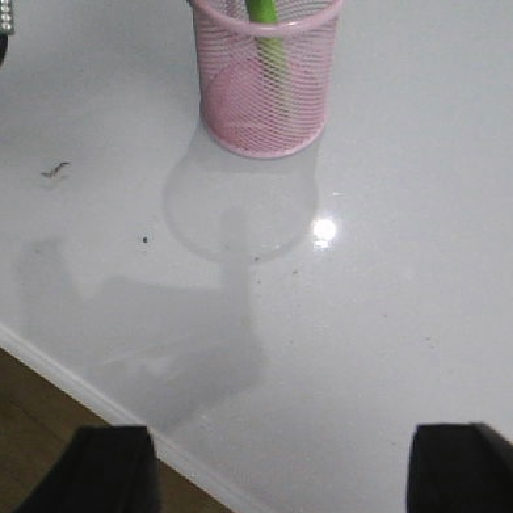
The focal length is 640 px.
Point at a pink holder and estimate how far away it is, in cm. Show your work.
Position in the image: (264, 72)
Opposite edges: (200, 79), (328, 79)
Span in the image = 328 − 200 = 128 px
Real span ≈ 7.2 cm
Depth = focal length × real span ÷ span in the image = 640 × 7.2 ÷ 128 = 36.0 cm
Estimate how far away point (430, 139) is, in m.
0.407
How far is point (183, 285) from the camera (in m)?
0.357
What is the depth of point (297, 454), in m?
0.316
